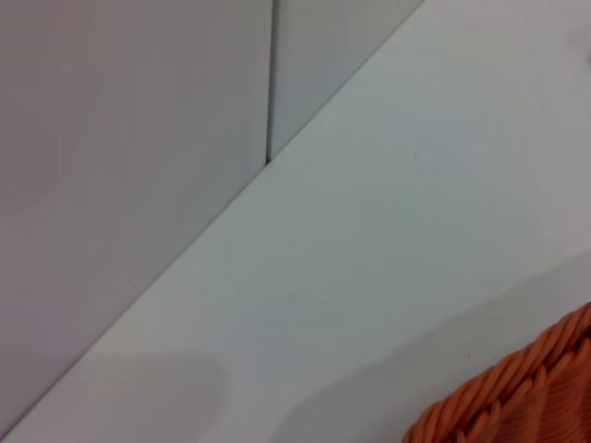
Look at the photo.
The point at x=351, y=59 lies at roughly 0.363 metres from the camera.
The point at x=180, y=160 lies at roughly 0.249 metres from the camera.
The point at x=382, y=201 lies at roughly 0.326 metres from the camera.
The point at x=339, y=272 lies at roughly 0.299 metres from the camera.
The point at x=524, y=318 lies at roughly 0.290 metres from the camera.
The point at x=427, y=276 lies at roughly 0.301 metres from the camera.
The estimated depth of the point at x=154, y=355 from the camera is 0.270 metres.
